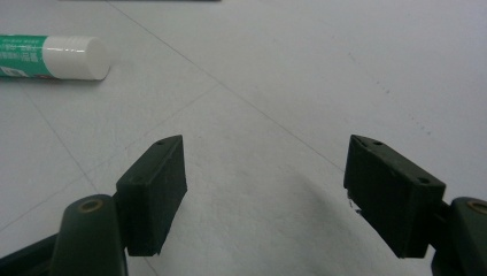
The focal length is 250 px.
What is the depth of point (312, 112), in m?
0.148
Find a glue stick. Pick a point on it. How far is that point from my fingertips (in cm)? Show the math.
Where the fingertips would meet: pixel (262, 156), depth ≈ 11.2 cm
Glue stick: pixel (64, 58), depth ≈ 14.2 cm
Forward = object depth - fingertip depth = 14.2 - 11.2 = 3.0 cm
Right of the fingertips ≈ -11.1 cm
Down from the fingertips ≈ -5.5 cm
Straight-line distance = sqrt(forward^2 + right^2 + down^2) = sqrt(3.0^2 + (-11.1)^2 + (-5.5)^2) = 12.7 cm
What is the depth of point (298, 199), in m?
0.117
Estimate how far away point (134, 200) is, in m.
0.063
